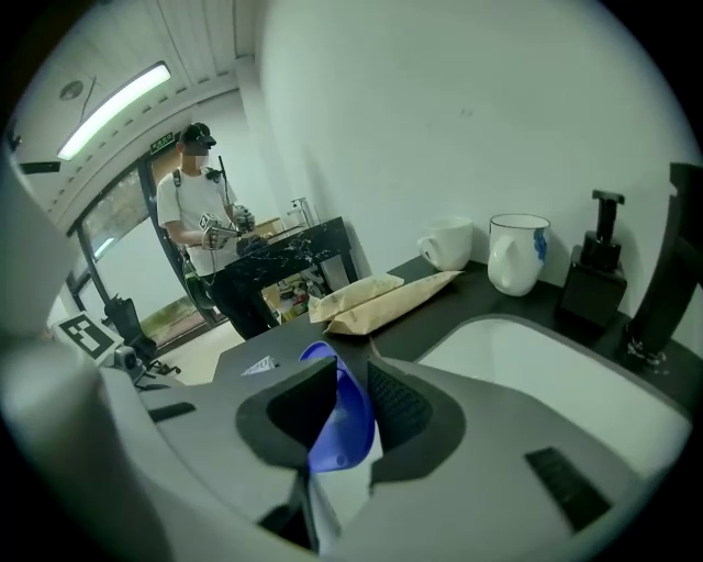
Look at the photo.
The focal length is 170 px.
Q1. What depth would a depth sensor at the camera report for the black table seen at (296,246), in cm? No need to be exact.
A1. 60 cm

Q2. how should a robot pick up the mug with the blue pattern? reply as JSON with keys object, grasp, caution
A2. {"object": "white mug with blue pattern", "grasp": "close gently on the handle or the rim and keep it upright", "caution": "it may be breakable and could hold liquid, so use light force and avoid bumping the other mug or the black pump bottle"}

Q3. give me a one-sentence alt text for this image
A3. Fisheye view of a gripper over a dark counter with a white basin, while a person in a white T-shirt and black cap stands in the background.

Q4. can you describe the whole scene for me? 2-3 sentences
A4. A gripper is in the foreground at a dark countertop with a white sink, two white mugs, tan packets and a black pump bottle. Behind it, a person in a cap and white T-shirt stands at another dark counter holding some handheld equipment. The room has pale walls, a long ceiling light and glass panels on the left.

